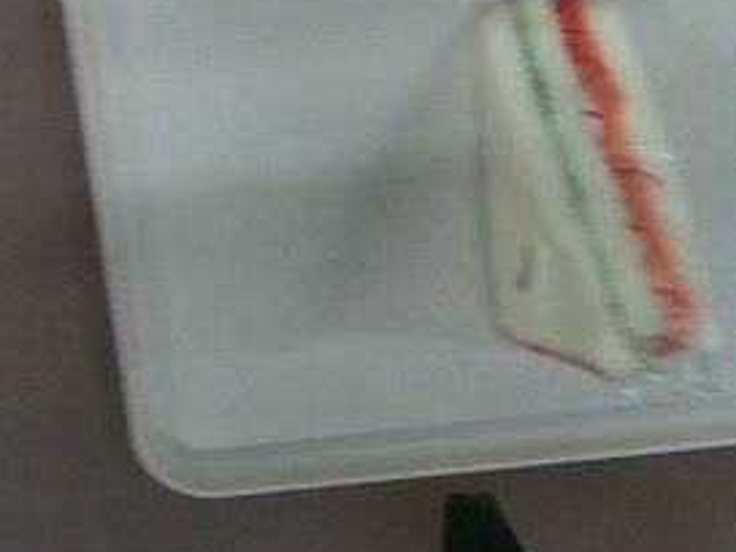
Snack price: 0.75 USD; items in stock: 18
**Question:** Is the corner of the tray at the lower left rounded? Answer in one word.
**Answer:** Yes

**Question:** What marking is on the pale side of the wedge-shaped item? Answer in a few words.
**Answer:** A small grey rectangular mark

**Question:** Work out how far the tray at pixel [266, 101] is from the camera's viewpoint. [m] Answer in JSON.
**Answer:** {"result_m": 0.406}

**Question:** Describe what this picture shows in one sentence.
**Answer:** A wedge-shaped sandwich in clear wrapping lies in a pale grey tray on a brownish surface.

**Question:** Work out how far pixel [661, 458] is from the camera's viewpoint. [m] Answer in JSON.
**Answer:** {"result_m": 0.505}

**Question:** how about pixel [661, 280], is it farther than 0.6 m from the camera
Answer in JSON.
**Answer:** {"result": false}

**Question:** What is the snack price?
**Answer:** The snack price is 0.75 USD.

